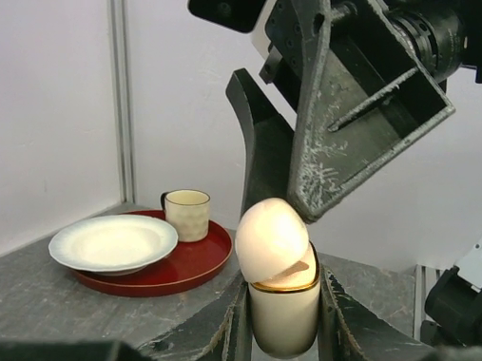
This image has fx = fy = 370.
[request] How broad is the mug near (185, 208)?
A: 8.4 cm B: 17.7 cm C: 1.9 cm D: 3.9 cm
[reply] A
